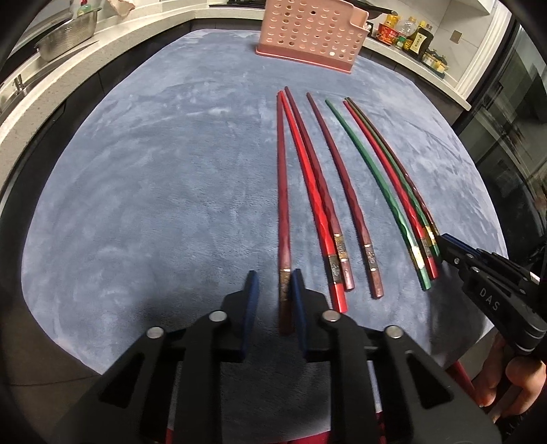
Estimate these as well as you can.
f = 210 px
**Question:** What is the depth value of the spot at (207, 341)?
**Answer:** approximately 0.061 m

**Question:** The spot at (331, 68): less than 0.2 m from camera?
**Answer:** nope

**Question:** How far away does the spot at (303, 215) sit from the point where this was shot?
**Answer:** approximately 0.148 m

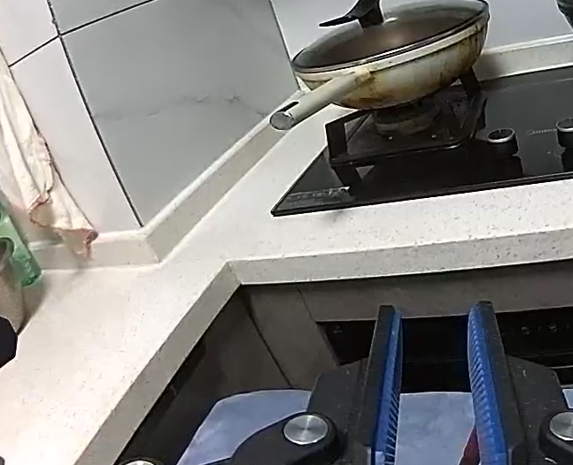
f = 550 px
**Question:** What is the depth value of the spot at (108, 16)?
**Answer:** approximately 0.748 m

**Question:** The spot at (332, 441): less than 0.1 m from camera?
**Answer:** yep

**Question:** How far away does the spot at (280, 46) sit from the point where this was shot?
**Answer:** approximately 1.161 m

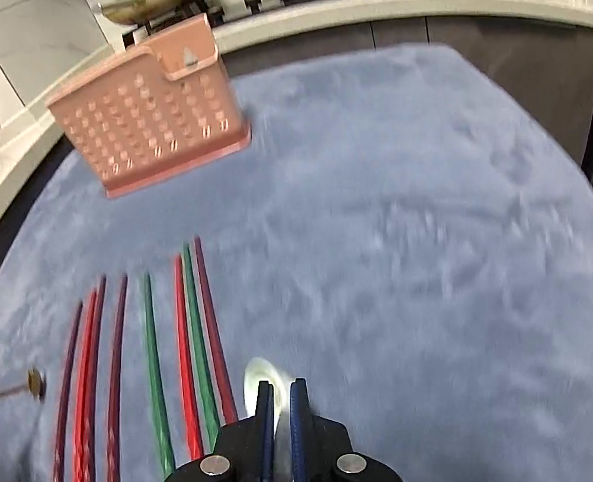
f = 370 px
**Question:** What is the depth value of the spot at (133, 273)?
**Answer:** approximately 0.294 m

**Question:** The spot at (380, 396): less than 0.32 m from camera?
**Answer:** yep

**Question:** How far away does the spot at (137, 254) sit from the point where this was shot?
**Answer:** approximately 0.312 m

